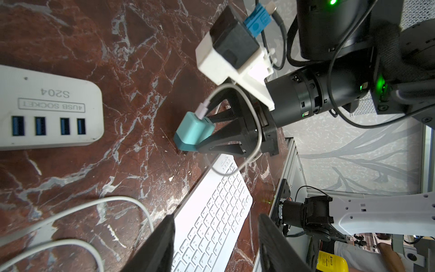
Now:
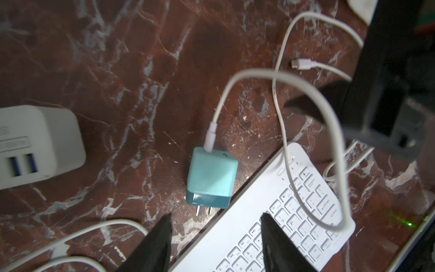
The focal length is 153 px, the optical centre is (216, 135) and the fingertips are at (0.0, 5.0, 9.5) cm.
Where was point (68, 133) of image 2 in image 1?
[101, 111]
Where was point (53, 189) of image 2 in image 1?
[52, 164]
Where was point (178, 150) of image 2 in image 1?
[168, 143]
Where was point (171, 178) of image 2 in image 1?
[162, 163]
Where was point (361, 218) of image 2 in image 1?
[254, 196]
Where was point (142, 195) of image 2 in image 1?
[139, 175]
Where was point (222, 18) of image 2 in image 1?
[196, 71]
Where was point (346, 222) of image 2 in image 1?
[249, 198]
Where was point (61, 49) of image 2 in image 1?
[93, 48]
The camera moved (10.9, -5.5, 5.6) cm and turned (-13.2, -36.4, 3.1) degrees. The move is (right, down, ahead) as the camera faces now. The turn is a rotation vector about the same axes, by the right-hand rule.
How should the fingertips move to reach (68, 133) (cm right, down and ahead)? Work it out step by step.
Same point in image 1: (101, 111)
Lens distortion: small
Corrected for the turn = (101, 111) rotated by (13.2, 36.4, -3.1) degrees = (211, 84)
Disparity in x = 211 − 68 = 143 px
Pixels from centre = 211 − 216 = -5 px
Depth = (focal length × move right − pixels from centre × move ahead) ÷ disparity = (153 × 10.9 − (-5) × 5.6) ÷ 143 = (1667.7 − (-28)) ÷ 143 = 1695.7 ÷ 143 = 11.9 cm
Right of the camera = (x − centre x) × depth ÷ focal length = (68 − 216) × 11.9 ÷ 153 = -11.5 cm
Down from the camera = (y − centre y) × depth ÷ focal length = (133 − 135) × 11.9 ÷ 153 = -0.2 cm
Offset = (right, down, depth) − fingertips = (-11.5, -0.2, 11.9) − (0.0, 5.0, 9.5) = (-11.5, -5.2, 2.4) cm
Between the fingers? no
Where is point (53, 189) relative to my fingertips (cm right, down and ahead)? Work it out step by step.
Same point in image 1: (52, 164)
Lens distortion: small
Corrected for the turn = (52, 164) rotated by (13.2, 36.4, -3.1) degrees = (189, 128)
Disparity in x = 189 − 53 = 136 px
Pixels from centre = 189 − 216 = -27 px
Depth = (focal length × move right − pixels from centre × move ahead) ÷ disparity = (153 × 10.9 − (-27) × 5.6) ÷ 136 = (1667.7 − (-151.2)) ÷ 136 = 1818.9 ÷ 136 = 13.4 cm
Right of the camera ≈ -14.4 cm
Down from the camera ≈ 4.5 cm
Offset = (right, down, depth) − fingertips = (-14.4, 4.5, 13.4) − (0.0, 5.0, 9.5) = (-14.4, -0.5, 3.9) cm
Between the fingers? no
